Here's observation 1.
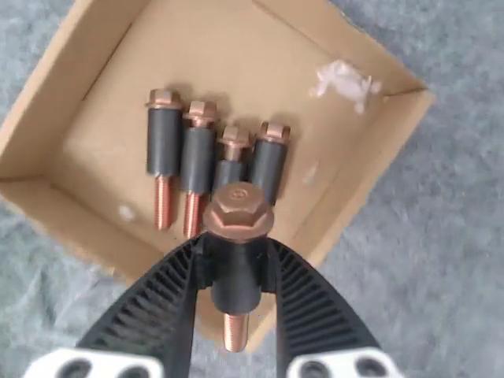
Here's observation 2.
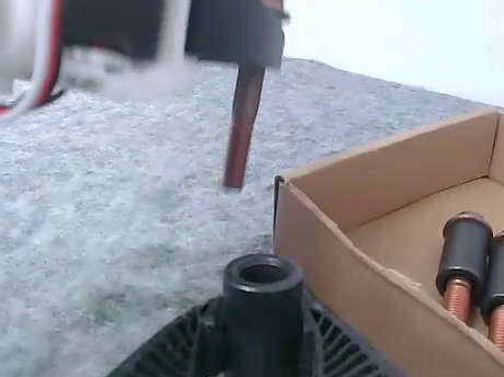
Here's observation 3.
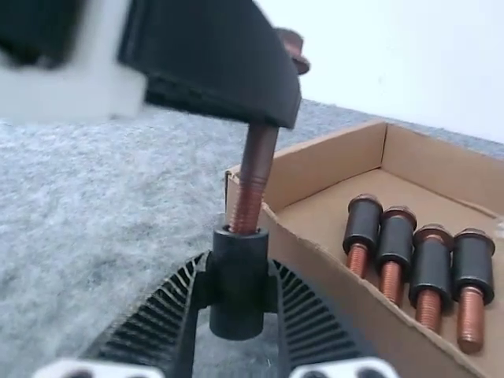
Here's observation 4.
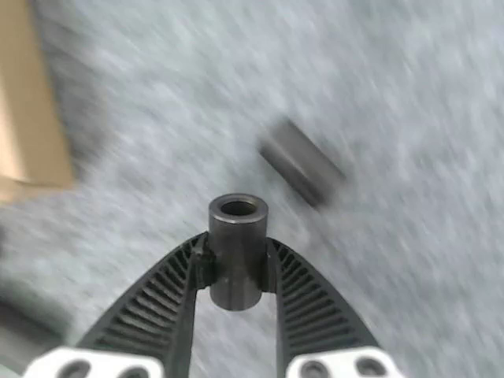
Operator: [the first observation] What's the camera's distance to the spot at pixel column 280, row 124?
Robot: Roughly 19.7 centimetres.
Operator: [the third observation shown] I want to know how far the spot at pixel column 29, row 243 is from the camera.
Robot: Roughly 19.9 centimetres.
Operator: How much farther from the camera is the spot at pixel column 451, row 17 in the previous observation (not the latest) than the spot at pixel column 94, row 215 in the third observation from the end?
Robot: 9.6 centimetres.
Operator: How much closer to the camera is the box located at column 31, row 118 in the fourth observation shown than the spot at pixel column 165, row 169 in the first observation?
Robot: 6.0 centimetres.
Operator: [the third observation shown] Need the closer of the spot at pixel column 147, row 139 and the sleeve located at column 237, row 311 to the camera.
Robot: The sleeve located at column 237, row 311.
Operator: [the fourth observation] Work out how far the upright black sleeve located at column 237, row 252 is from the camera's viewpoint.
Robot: Roughly 11.2 centimetres.
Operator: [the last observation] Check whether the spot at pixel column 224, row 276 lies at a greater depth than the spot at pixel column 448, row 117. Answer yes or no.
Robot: No.
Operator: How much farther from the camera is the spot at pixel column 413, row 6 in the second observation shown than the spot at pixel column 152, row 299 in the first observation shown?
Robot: 32.3 centimetres.
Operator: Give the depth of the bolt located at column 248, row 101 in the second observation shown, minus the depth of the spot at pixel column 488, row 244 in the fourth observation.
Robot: 2.8 centimetres.
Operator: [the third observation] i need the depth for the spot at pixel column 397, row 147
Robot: Roughly 27.7 centimetres.
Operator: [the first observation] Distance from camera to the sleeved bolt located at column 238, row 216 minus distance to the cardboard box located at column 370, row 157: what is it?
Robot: Roughly -7.1 centimetres.
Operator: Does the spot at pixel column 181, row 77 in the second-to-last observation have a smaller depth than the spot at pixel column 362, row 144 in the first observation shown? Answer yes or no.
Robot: Yes.
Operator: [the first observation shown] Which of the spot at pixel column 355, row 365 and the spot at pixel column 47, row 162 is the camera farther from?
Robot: The spot at pixel column 47, row 162.
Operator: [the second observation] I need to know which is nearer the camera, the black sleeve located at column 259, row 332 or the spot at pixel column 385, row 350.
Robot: The black sleeve located at column 259, row 332.
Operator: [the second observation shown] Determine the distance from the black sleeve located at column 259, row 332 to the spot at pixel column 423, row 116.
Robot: Roughly 30.8 centimetres.
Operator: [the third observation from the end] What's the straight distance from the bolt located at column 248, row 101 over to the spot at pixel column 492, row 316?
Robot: Roughly 11.8 centimetres.
